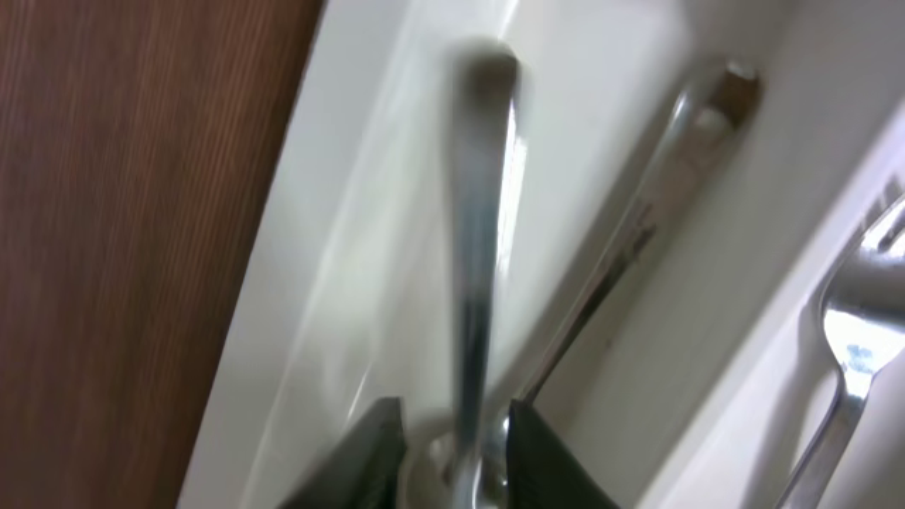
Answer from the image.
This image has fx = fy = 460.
How do I reposition the tool tip sideways and up or down so it's aimed at the spoon at (863, 301)? No need to be exact.
0.12 metres to the right, 0.00 metres up.
How far must you still advance to be level with the spoon at (863, 301)? No need to be exact.
0.04 metres.
